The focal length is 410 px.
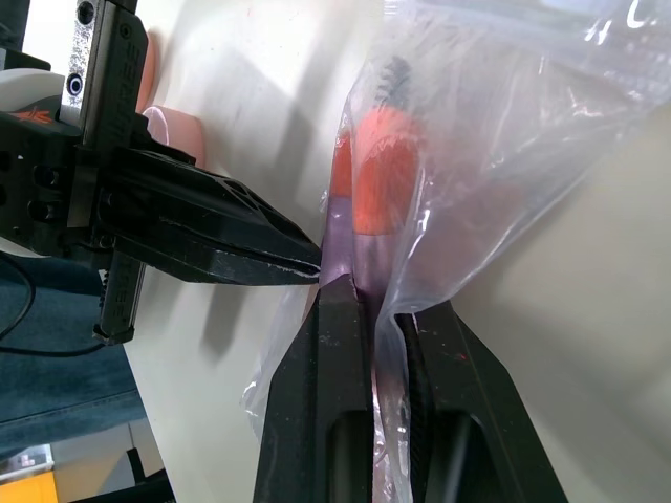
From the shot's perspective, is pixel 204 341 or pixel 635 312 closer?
pixel 635 312

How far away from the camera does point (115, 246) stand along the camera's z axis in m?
0.13

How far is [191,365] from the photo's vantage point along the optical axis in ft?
0.64

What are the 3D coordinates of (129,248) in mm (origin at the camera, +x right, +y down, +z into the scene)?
(-59, 0, 120)

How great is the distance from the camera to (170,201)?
0.11 metres

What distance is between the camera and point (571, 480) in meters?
0.08

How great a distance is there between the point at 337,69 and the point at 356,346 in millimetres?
98

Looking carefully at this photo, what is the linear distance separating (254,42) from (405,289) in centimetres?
13.8

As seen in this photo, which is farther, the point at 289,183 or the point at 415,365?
the point at 289,183

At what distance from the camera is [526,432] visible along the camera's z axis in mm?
60

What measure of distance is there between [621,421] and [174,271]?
0.11 meters

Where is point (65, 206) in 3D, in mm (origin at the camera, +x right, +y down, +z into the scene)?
(-77, -12, 118)

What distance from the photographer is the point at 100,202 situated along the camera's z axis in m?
0.12

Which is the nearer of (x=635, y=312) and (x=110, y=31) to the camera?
(x=635, y=312)

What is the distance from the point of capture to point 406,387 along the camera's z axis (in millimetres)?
71

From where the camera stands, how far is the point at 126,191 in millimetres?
118

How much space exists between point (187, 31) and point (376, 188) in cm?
18.5
